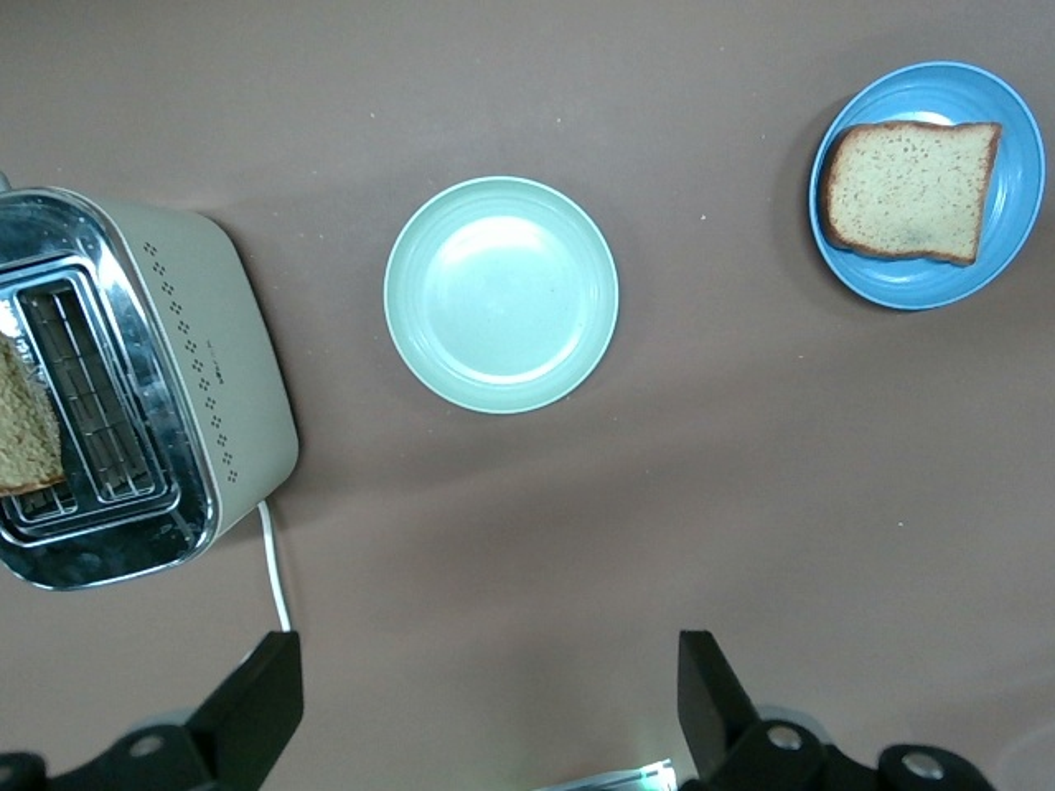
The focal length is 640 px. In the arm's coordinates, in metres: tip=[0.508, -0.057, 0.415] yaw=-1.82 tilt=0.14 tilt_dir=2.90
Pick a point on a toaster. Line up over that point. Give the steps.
Toaster: at (129, 312)
Spot straight below the gripper: (520, 366)
Error right in the image ≈ -0.230 m
Error up in the image ≈ 0.069 m
Image right, in the arm's axes = (cos(yaw), sin(yaw)) = (cos(-1.82), sin(-1.82)) = (-0.247, -0.969)
Image up, in the arm's axes = (-sin(yaw), cos(yaw)) = (0.969, -0.247)
Move = error right × image right + error up × image up = -0.230 × (-0.247, -0.969) + 0.069 × (0.969, -0.247) = (0.124, 0.206) m
New position = tip + move = (0.508, -0.057) + (0.124, 0.206) = (0.632, 0.149) m
Distance to move = √(0.124² + 0.206²) = 0.240 m
Lined up before the move (within 0.02 m)? 0.240 ≥ 0.02, so no
